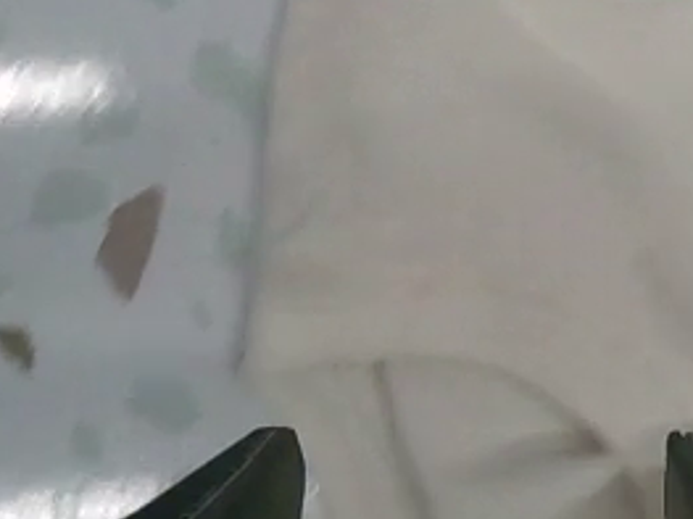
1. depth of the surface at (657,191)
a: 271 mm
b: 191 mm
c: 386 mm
a: 271 mm
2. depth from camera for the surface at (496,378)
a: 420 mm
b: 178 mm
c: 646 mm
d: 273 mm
d: 273 mm
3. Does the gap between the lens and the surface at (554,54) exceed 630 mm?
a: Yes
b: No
b: No
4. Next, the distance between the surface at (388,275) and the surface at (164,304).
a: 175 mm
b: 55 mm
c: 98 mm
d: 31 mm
b: 55 mm
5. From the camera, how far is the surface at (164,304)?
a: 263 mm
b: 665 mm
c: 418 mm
a: 263 mm
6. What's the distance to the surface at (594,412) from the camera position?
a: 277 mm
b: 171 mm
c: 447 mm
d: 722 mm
a: 277 mm
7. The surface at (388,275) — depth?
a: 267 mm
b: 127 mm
a: 267 mm
